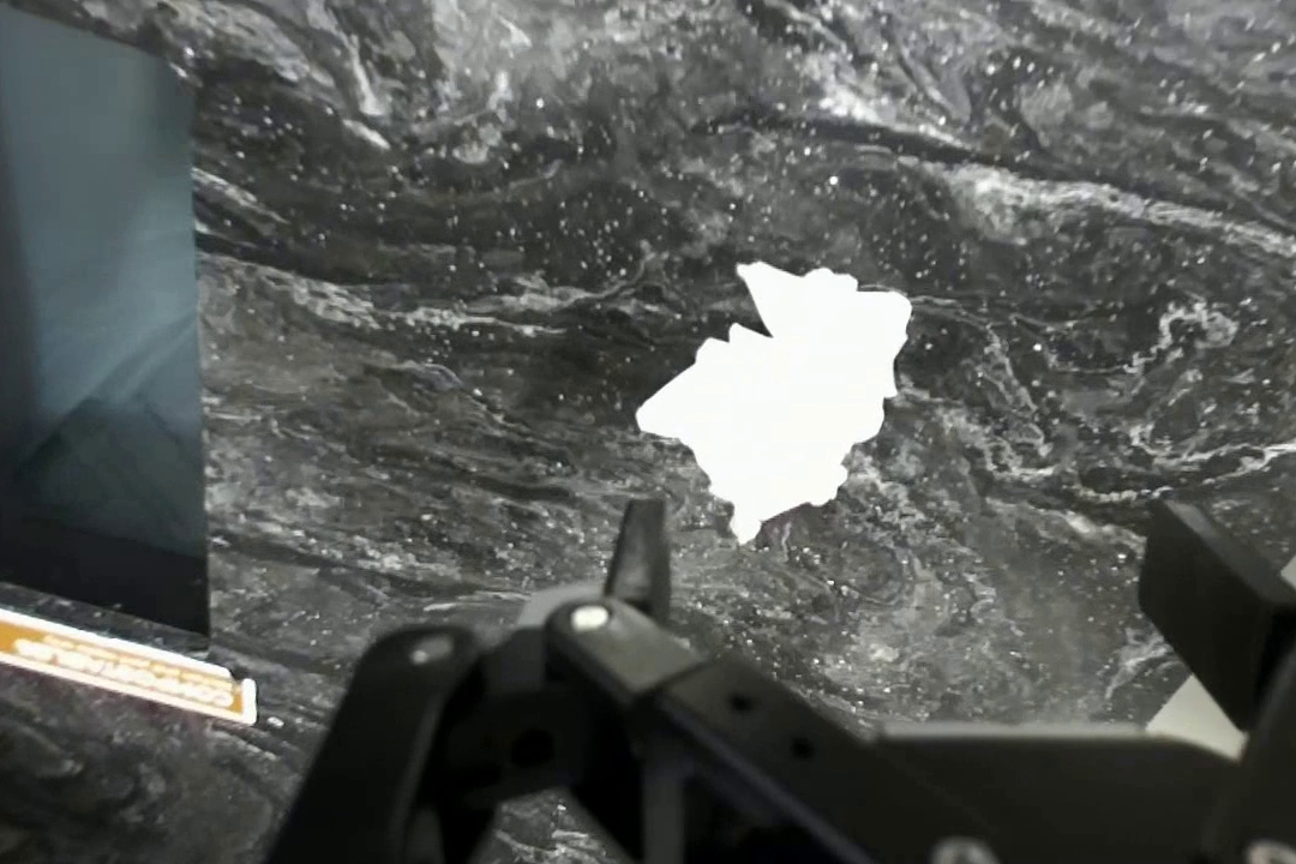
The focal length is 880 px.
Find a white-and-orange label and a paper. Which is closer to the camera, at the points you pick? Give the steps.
White-and-orange label: at (30, 643), depth ≈ 37.0 cm
Paper: at (772, 406), depth ≈ 27.9 cm
Depths: 27.9 < 37.0
Closer to the camera: paper
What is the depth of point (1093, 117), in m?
0.225
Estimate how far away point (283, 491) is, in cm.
31.4
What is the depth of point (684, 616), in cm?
33.2
